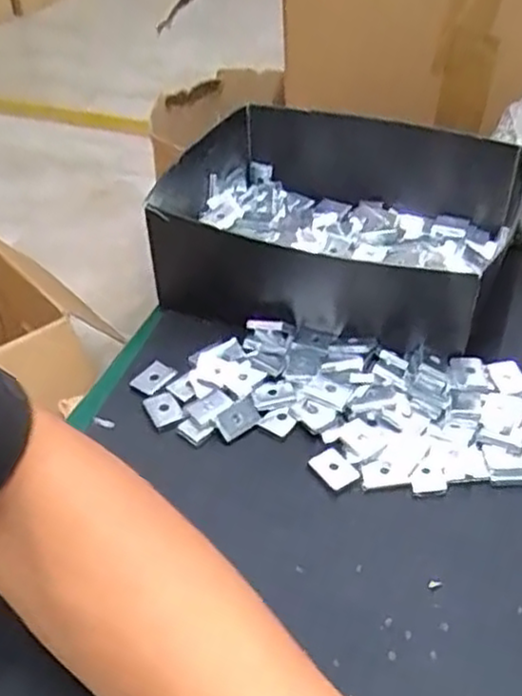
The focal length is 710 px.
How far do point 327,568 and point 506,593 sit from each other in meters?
0.094

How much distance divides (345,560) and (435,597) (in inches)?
2.00

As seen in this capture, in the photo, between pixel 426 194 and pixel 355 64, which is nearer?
pixel 426 194

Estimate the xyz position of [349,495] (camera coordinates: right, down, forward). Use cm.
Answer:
(5.2, 8.7, 40.8)

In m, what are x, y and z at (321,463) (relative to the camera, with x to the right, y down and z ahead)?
(0.037, 0.070, 0.424)

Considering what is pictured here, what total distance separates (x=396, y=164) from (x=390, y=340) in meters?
0.208

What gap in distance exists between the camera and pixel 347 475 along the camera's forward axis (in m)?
0.417

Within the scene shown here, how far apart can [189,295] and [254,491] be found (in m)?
0.176

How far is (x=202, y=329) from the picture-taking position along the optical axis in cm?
53.2

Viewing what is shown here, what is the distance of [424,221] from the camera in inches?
23.39

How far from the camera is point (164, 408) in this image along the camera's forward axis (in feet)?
1.520

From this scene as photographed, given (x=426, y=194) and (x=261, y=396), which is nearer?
(x=261, y=396)

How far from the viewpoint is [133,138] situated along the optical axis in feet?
8.222

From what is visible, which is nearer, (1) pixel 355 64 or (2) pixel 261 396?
(2) pixel 261 396

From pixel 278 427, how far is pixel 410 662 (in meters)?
0.170

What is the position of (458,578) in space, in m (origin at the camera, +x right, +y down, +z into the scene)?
(0.105, 0.123, 0.365)

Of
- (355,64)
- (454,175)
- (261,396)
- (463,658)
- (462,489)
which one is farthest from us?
(355,64)

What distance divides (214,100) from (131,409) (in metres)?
1.111

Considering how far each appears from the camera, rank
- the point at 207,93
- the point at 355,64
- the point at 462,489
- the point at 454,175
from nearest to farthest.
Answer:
the point at 462,489
the point at 454,175
the point at 355,64
the point at 207,93

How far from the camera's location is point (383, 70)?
3.145 ft

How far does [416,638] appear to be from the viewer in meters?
0.341

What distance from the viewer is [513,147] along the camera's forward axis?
1.849 feet

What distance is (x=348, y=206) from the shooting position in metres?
0.632
